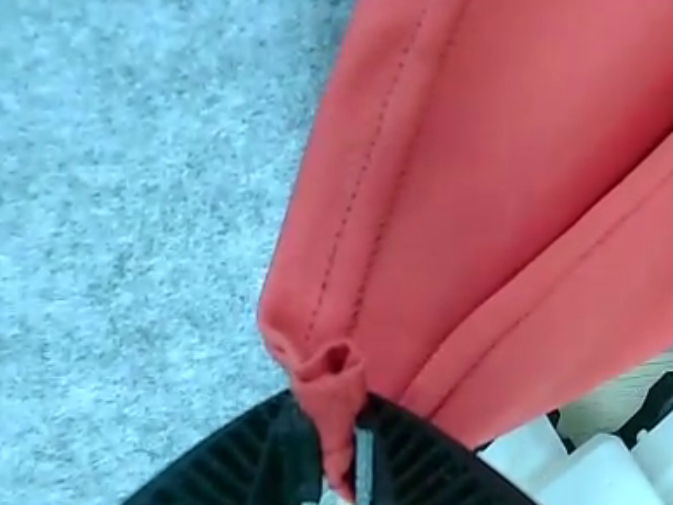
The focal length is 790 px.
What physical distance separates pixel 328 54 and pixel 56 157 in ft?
0.192

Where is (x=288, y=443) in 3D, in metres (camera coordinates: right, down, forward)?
(-0.007, 0.027, 0.112)

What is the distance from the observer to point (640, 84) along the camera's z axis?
0.166 metres

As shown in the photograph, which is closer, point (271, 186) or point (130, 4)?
point (130, 4)

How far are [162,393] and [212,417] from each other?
0.017 meters

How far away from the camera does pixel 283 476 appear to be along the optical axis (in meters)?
0.111

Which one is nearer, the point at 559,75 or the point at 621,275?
the point at 559,75

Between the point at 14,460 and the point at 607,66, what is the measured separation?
0.585 ft

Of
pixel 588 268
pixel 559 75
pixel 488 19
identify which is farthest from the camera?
pixel 588 268

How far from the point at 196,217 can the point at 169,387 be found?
5.6 centimetres

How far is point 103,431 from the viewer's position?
8.51 inches

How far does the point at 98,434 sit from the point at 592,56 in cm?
15.7

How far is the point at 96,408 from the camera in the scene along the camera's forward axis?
0.210 meters

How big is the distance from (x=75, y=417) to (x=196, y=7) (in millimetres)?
116

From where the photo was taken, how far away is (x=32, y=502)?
0.750 ft

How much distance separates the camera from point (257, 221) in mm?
182

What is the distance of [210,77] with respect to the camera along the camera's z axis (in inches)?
6.18

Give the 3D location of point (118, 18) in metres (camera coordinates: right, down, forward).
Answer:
(-0.040, -0.043, 0.146)

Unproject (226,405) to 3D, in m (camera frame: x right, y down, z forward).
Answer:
(-0.030, 0.042, 0.220)

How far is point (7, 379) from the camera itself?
19.8 centimetres

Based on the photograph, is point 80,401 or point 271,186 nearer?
point 271,186

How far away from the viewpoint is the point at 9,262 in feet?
0.578

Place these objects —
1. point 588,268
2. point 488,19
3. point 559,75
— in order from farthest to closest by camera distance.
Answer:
point 588,268 > point 559,75 > point 488,19
